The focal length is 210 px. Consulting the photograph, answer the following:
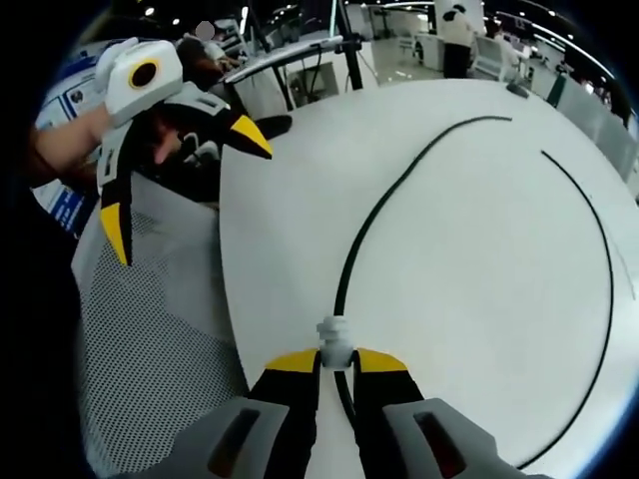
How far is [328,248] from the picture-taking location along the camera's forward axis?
0.202 m

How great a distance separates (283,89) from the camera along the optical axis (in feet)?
3.696

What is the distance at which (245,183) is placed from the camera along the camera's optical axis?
11.42 inches

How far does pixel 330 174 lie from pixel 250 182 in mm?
124

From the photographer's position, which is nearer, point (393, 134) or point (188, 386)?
point (188, 386)

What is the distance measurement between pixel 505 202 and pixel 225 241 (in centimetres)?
34.8

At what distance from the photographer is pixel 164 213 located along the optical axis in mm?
207

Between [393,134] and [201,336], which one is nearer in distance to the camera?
[201,336]

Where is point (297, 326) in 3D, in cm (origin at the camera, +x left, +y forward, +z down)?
(2.8, 17.2, 6.7)

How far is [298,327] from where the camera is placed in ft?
0.561

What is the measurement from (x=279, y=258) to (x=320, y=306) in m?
0.068

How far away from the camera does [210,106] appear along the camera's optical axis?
0.463ft

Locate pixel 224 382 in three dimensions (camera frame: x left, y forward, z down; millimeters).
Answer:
(107, 164, 137)

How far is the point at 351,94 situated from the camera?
39.3 centimetres

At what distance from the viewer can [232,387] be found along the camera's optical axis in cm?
16.5

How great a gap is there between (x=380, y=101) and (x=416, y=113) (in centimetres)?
8.9

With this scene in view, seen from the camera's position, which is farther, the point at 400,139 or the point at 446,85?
the point at 446,85
